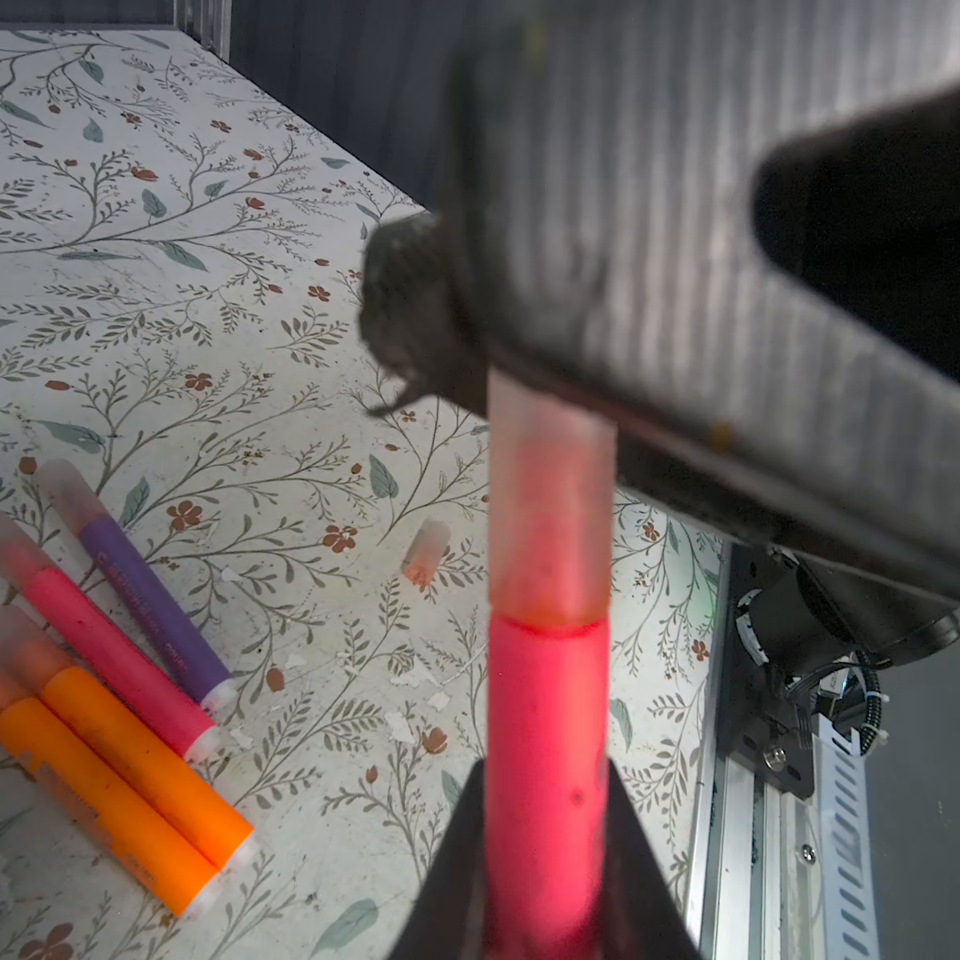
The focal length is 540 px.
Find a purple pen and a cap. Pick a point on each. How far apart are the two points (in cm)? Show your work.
Purple pen: pixel (199, 671), depth ~ 22.6 cm
Cap: pixel (55, 478), depth ~ 24.8 cm
Difference in the image plane ~ 11.0 cm
Depth difference = 24.8 - 22.6 = 2.2 cm
Distance = sqrt(difference in the image plane**2 + depth difference**2) = sqrt(11.0**2 + 2.2**2) = 11.2 cm
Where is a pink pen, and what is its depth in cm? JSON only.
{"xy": [178, 722], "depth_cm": 21.3}
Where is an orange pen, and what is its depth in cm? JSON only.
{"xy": [77, 778], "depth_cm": 19.1}
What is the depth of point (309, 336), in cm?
38.5
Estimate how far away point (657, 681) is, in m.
0.350
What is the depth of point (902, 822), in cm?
37.3
